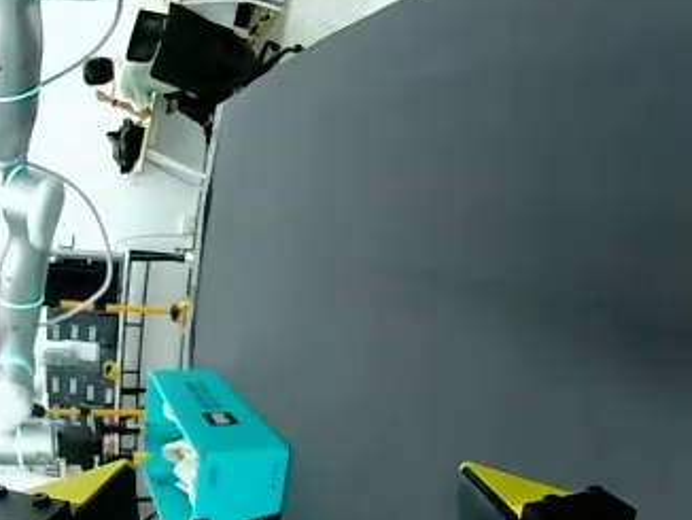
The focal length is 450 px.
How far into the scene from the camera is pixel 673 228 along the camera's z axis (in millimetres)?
269

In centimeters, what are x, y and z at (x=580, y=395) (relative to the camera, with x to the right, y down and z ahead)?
(19.3, 10.4, 31.6)

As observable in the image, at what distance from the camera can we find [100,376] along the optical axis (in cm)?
269.0

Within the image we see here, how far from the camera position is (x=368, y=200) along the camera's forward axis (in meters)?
0.581

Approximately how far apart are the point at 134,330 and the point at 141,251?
731 millimetres

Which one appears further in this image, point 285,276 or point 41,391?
point 41,391

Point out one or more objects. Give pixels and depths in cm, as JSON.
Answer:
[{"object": "shoebox", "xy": [221, 501], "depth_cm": 60.2}]

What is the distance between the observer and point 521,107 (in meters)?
0.396

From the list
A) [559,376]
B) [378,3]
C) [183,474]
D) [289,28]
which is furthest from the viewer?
[289,28]

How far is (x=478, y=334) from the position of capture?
0.414 m

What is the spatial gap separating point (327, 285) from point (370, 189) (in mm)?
150

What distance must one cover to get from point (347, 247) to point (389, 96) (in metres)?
0.212

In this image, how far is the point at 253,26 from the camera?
318.0 centimetres

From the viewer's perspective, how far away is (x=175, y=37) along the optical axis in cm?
199.8

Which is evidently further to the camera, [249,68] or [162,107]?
[162,107]

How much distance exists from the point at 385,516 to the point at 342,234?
0.374 meters

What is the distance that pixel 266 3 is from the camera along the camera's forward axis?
9.255 feet

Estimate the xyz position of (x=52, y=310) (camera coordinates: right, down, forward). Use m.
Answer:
(-1.955, 0.307, 2.521)
